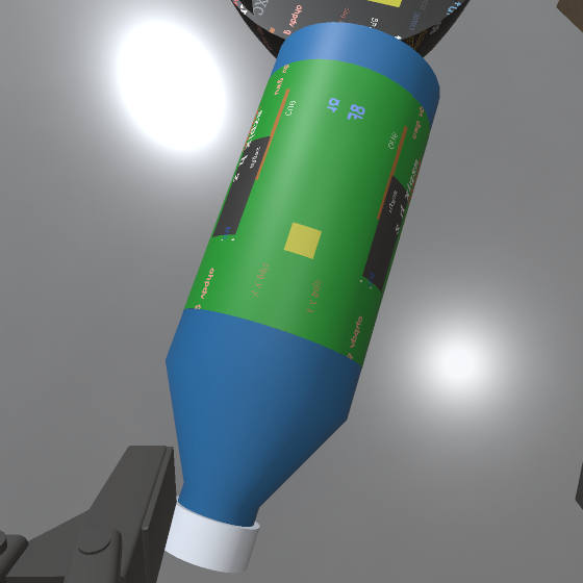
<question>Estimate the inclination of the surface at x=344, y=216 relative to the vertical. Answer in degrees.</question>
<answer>61 deg</answer>
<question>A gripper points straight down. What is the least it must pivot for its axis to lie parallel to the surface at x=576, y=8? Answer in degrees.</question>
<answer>0 deg</answer>
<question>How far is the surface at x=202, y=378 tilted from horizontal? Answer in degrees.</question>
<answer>35 deg</answer>
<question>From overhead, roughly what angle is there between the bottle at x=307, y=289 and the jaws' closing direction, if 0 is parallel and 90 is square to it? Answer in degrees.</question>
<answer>72 deg</answer>
